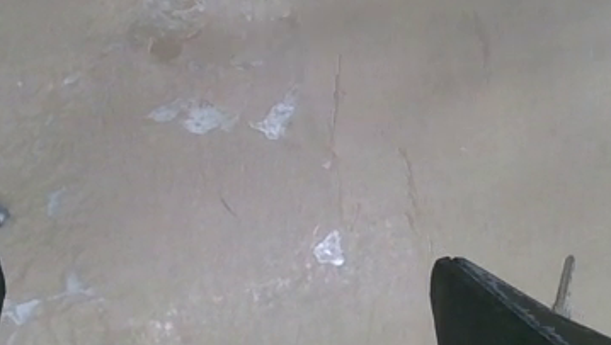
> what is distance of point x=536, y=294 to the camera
approximately 16.5 inches
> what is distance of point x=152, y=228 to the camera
approximately 12.7 inches
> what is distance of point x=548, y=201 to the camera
approximately 16.4 inches
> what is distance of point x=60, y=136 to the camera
approximately 12.0 inches
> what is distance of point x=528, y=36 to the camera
approximately 15.8 inches
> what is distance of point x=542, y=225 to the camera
approximately 16.4 inches
